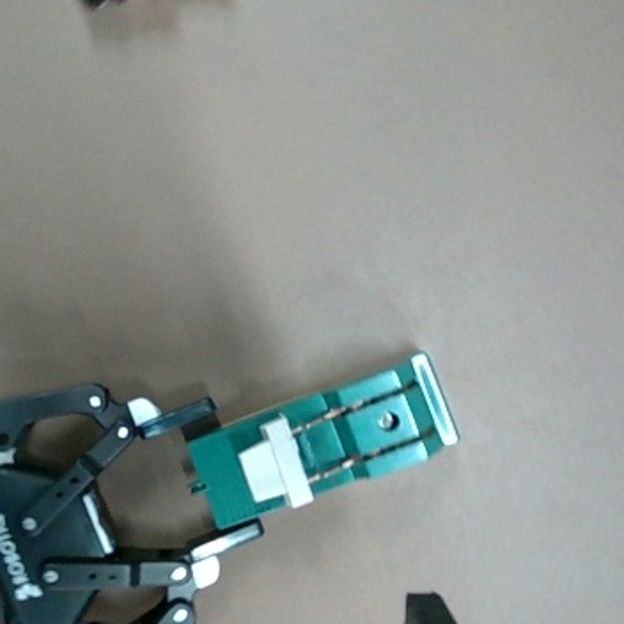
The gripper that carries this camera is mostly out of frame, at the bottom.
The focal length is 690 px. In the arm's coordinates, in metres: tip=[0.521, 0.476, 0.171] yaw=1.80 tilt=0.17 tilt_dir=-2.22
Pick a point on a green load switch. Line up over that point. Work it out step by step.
Green load switch: at (382, 424)
Going straight down, the gripper lands at: (256, 499)
Offset right in the picture ≈ 0.056 m
Offset up in the picture ≈ 0.035 m
Picture right, in the arm's axes = (cos(yaw), sin(yaw)) = (cos(1.80), sin(1.80)) = (-0.227, 0.974)
Picture up, in the arm's axes = (-sin(yaw), cos(yaw)) = (-0.974, -0.227)
Move = offset right × picture right + offset up × picture up = 0.056 × (-0.227, 0.974) + 0.035 × (-0.974, -0.227) = (-0.047, 0.047) m
Goal = tip + move = (0.521, 0.476) + (-0.047, 0.047) = (0.474, 0.523) m
Distance to move = √((-0.047)² + 0.047²) = 0.066 m
Already lined up (within 0.02 m)? 0.066 ≥ 0.02, so no
